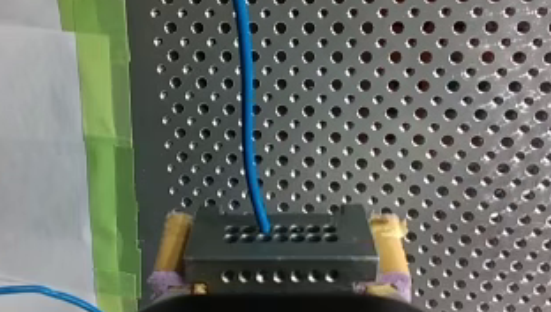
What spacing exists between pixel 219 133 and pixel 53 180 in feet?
0.510

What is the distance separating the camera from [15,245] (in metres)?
0.487

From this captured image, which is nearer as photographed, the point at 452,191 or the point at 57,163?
the point at 452,191

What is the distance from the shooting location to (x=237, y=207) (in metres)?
0.433

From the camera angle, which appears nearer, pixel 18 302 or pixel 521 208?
pixel 521 208

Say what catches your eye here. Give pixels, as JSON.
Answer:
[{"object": "connector", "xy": [283, 251]}]

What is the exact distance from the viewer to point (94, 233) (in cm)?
46.0

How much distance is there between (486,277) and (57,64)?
0.372 metres

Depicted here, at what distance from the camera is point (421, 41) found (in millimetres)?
362

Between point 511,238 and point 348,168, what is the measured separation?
13.4 cm

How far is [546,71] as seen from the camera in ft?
1.171

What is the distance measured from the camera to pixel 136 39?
0.391 m

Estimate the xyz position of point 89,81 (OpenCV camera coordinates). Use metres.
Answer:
(-0.143, -0.057, 0.409)

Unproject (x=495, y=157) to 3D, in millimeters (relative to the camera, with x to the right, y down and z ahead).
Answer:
(158, 1, 384)

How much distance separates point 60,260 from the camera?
1.570ft

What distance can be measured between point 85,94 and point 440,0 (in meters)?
0.269

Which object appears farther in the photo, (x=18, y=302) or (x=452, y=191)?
(x=18, y=302)

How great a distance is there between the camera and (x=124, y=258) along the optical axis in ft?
1.523
